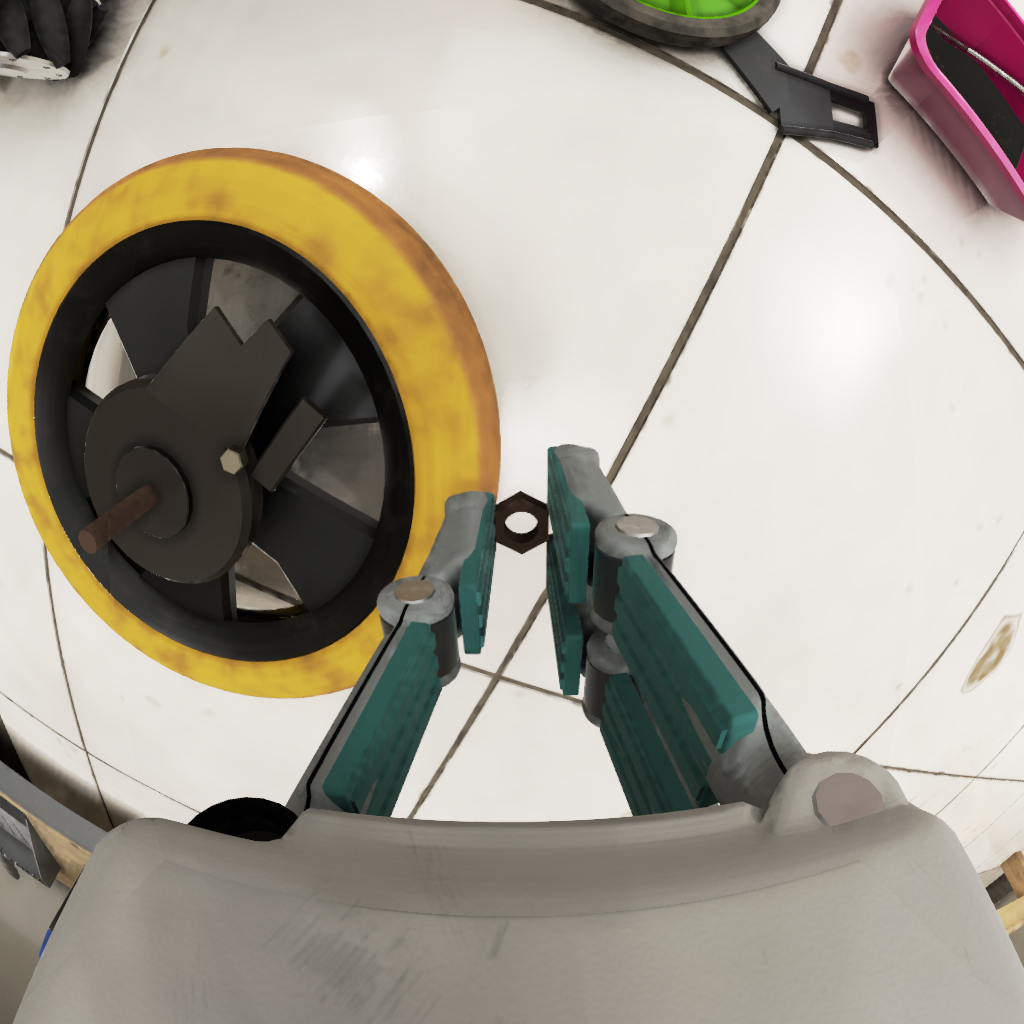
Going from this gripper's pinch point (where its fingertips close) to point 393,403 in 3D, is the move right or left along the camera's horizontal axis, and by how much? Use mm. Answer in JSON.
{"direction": "left", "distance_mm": 47}

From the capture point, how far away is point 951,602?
33.7 centimetres

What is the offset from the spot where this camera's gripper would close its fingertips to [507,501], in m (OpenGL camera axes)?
(-0.004, 0.013, -0.010)

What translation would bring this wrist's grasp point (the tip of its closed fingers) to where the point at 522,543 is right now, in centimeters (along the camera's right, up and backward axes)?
(0.0, 0.1, -1.2)

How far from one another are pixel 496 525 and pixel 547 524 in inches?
0.55

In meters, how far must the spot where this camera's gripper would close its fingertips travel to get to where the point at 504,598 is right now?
0.202

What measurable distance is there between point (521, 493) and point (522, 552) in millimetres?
17

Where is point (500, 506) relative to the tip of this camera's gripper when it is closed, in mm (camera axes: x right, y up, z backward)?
(-6, 11, -10)

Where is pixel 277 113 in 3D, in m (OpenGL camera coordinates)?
(-0.128, 0.217, -0.201)

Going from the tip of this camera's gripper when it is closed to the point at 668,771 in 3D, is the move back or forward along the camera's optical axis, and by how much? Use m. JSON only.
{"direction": "back", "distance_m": 0.059}

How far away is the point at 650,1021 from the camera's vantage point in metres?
0.020

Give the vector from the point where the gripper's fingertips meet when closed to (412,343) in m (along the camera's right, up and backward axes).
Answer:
(-0.038, 0.069, -0.043)

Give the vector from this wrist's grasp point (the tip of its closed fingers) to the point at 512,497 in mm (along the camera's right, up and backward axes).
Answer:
(-2, 14, -11)

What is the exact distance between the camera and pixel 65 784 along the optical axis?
49.5cm

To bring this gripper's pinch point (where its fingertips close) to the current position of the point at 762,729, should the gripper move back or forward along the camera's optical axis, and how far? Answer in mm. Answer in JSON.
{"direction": "back", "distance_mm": 80}

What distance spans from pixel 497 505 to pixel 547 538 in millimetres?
17

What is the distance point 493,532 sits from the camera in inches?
5.36

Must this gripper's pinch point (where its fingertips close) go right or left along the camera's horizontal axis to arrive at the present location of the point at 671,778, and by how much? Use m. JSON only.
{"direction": "right", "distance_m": 0.022}

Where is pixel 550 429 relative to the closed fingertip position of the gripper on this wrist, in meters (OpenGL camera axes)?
(0.019, 0.055, -0.150)

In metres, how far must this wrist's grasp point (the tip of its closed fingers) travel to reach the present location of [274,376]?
0.103
